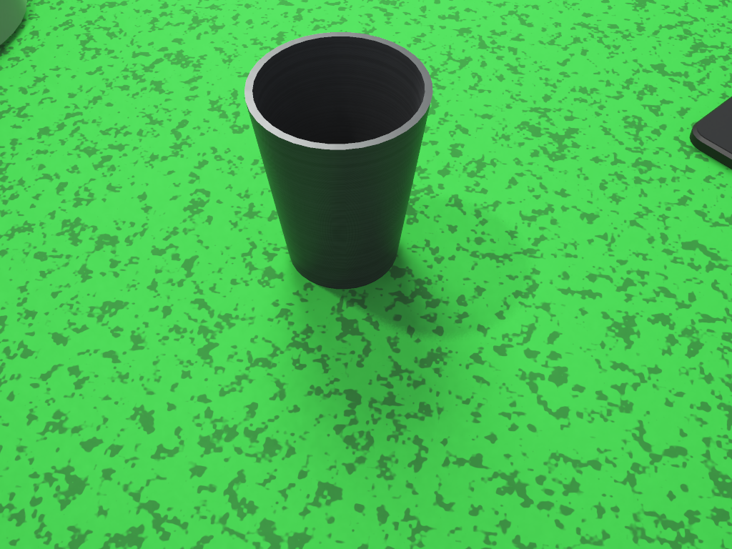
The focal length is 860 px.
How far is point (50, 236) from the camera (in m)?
0.399
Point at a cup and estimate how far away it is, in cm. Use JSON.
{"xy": [339, 183], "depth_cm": 31.8}
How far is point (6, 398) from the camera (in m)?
0.343
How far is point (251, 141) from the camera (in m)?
0.442
